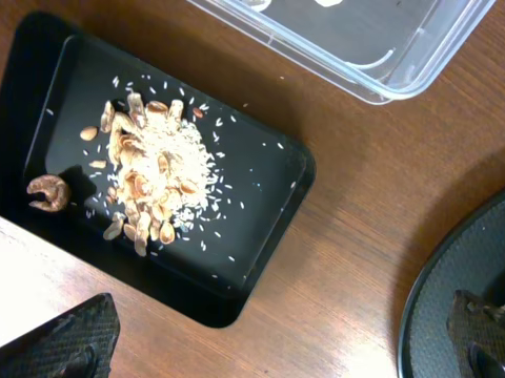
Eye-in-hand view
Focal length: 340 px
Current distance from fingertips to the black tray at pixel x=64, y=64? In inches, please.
Around 12.9 in to the black tray at pixel x=64, y=64.

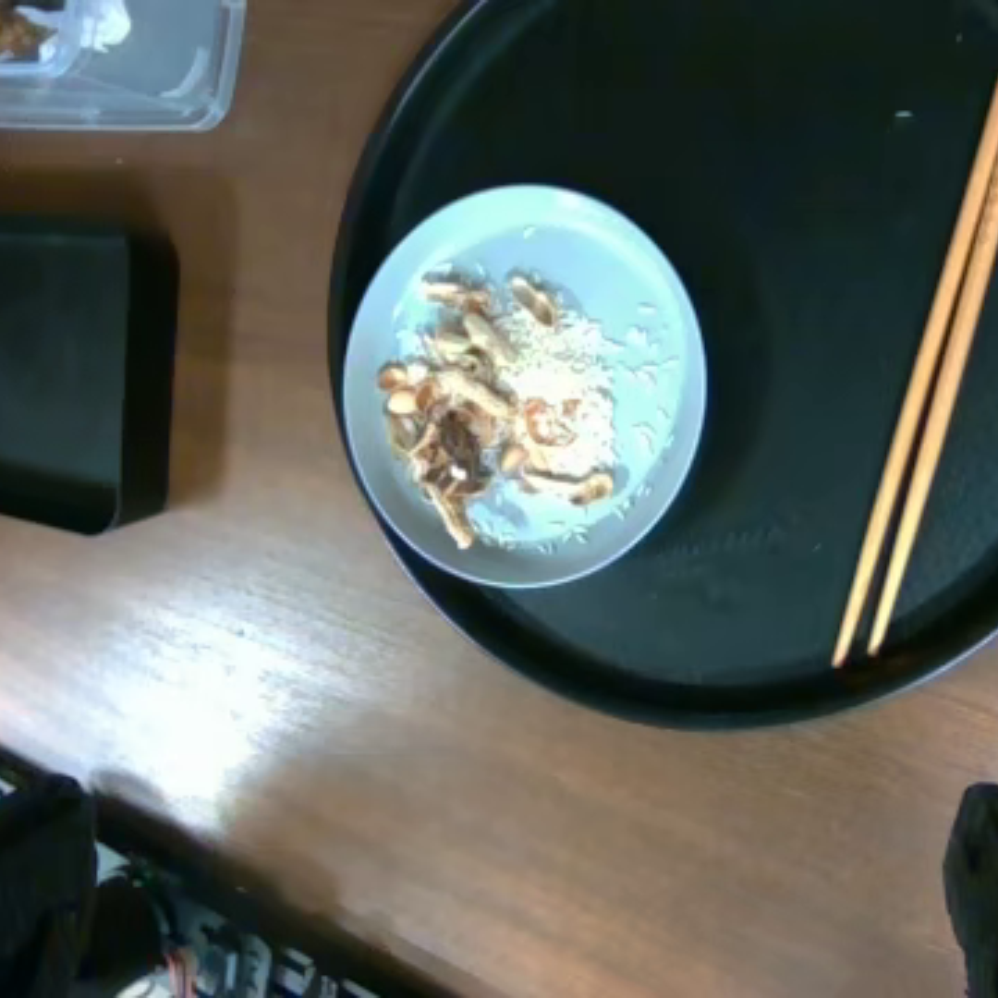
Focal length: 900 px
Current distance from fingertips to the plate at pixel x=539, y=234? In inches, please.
Around 14.5 in to the plate at pixel x=539, y=234.

